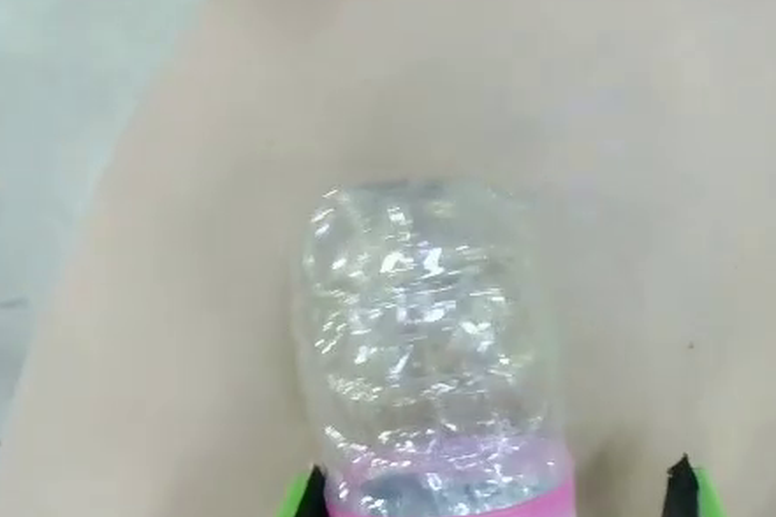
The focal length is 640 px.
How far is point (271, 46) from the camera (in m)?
0.149
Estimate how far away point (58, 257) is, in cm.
16.0
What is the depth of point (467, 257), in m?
0.122
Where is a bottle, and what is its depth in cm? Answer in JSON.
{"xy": [423, 338], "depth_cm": 12.2}
